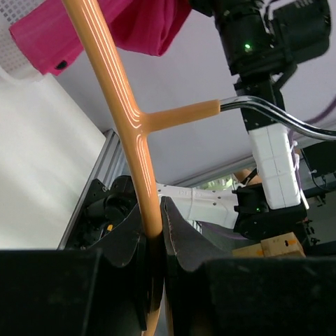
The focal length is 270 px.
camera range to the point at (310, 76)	68.7cm
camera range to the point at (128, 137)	8.3cm
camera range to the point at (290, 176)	45.9cm
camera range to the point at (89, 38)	6.8cm
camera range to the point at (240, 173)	87.1cm
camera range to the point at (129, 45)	41.0cm
